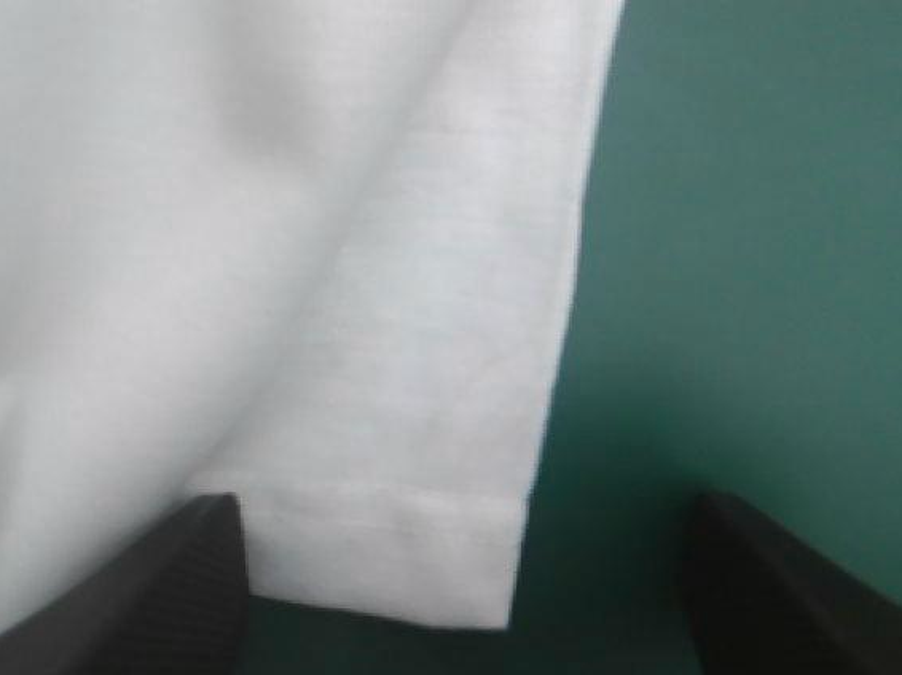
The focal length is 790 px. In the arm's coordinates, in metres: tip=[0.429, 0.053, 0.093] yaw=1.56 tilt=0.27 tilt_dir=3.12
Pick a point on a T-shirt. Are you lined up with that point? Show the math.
T-shirt: at (388, 556)
Going straight down, the gripper lands at: (459, 539)
Error right in the image: about -0.012 m
Error up in the image: about -0.003 m
Image right, in the arm's axes = (cos(yaw), sin(yaw)) = (cos(1.56), sin(1.56)) = (0.011, 1.000)
Image up, in the arm's axes = (-sin(yaw), cos(yaw)) = (-1.000, 0.011)
Move = error right * image right + error up * image up = -0.012 * (0.011, 1.000) + (-0.003) * (-1.000, 0.011) = (0.003, -0.012) m
Target = tip + move = (0.429, 0.053) + (0.003, -0.012) = (0.432, 0.041) m
Length of the move = sqrt(0.003^2 + (-0.012)^2) = 0.012 m
Lined up (within 0.02 m)? 0.012 < 0.02, so yes
